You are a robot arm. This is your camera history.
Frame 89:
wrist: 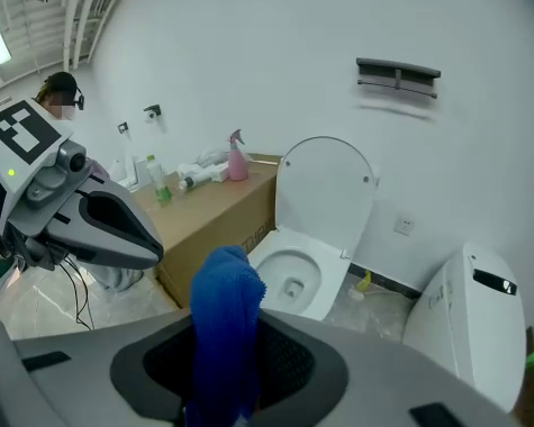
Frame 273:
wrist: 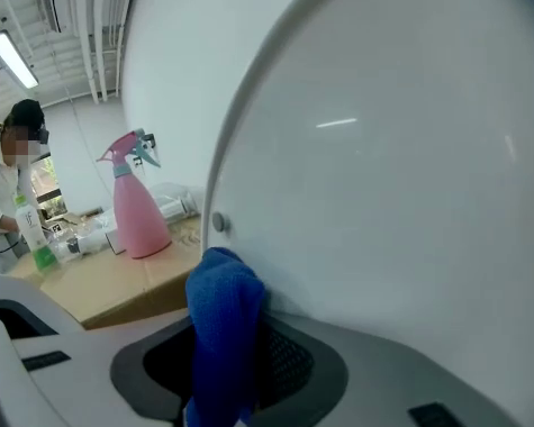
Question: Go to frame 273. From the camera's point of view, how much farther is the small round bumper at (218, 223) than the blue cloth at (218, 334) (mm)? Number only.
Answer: 47

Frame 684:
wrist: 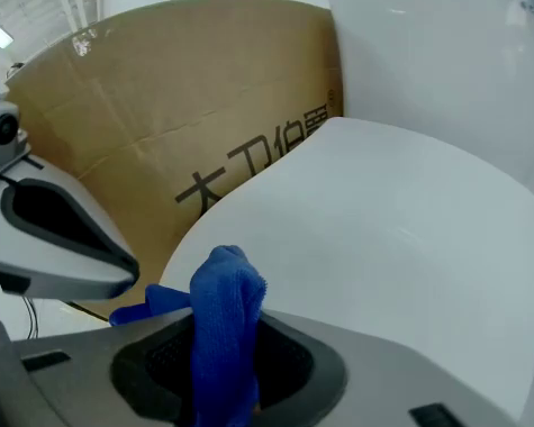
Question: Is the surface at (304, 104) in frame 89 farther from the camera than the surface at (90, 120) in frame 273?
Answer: nope

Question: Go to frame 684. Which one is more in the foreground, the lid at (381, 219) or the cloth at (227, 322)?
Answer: cloth

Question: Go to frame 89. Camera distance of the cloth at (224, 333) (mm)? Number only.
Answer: 72

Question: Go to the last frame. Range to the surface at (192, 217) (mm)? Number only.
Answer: 221

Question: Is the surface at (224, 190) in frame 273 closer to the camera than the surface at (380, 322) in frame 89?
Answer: yep

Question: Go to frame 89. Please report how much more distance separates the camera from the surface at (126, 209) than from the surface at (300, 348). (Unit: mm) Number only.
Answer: 74

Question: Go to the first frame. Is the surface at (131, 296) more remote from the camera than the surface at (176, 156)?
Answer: nope

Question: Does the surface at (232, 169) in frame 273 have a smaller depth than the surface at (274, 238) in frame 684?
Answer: yep

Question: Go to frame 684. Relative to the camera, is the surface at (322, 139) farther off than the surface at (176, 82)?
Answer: yep

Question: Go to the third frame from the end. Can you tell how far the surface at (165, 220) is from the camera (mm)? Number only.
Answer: 547

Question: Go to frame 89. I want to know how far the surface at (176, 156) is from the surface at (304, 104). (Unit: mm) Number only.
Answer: 1291

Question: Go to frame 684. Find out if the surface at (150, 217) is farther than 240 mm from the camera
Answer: nope

